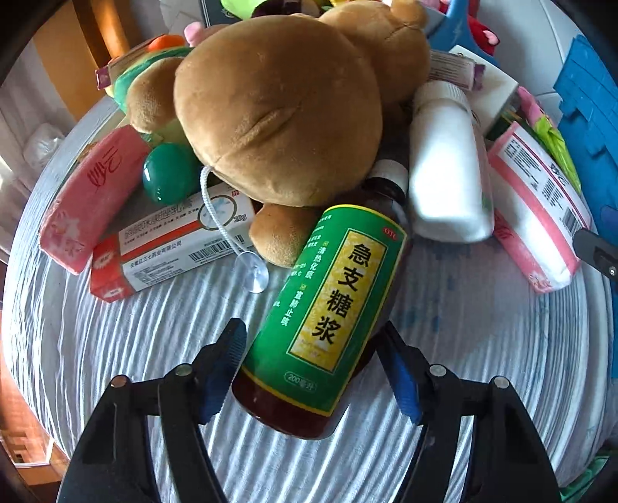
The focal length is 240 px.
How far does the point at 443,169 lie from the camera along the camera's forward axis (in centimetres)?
10.2

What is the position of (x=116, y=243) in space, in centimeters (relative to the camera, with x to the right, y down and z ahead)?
(-13.6, -1.3, 12.9)

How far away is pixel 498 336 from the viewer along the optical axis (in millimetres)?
120

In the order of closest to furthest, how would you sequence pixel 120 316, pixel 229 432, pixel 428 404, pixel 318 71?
pixel 428 404
pixel 318 71
pixel 229 432
pixel 120 316

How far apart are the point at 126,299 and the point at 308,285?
0.137 metres

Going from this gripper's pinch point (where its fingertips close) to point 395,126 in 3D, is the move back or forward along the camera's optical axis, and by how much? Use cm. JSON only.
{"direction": "forward", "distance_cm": 2.6}

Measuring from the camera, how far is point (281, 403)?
7.3cm

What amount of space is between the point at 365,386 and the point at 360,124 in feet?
0.449

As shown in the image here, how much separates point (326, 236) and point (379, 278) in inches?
1.10

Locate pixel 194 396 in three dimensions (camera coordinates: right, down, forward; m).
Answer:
(-0.038, 0.045, 0.065)

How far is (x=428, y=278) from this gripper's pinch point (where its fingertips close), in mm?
80

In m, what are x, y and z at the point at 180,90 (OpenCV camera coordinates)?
(-0.058, -0.078, 0.076)

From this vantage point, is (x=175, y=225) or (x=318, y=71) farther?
(x=175, y=225)

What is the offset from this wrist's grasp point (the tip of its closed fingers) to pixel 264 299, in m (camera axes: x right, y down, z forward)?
(-0.025, -0.014, 0.003)

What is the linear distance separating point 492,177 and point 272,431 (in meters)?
0.205

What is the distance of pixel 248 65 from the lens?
71 millimetres

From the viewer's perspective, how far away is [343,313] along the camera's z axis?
0.086 metres

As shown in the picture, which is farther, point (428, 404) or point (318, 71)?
point (318, 71)

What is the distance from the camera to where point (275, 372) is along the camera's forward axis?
7.8 centimetres

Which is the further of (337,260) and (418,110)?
(418,110)

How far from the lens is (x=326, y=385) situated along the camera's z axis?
77mm

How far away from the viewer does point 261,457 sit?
0.321 ft

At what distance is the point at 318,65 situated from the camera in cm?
8.1

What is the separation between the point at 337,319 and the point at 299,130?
0.080 metres

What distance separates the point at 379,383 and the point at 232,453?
9.3cm

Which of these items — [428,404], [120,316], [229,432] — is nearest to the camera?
[428,404]

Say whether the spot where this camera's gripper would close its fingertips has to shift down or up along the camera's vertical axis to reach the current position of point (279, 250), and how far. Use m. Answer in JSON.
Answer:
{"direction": "up", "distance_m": 0.041}
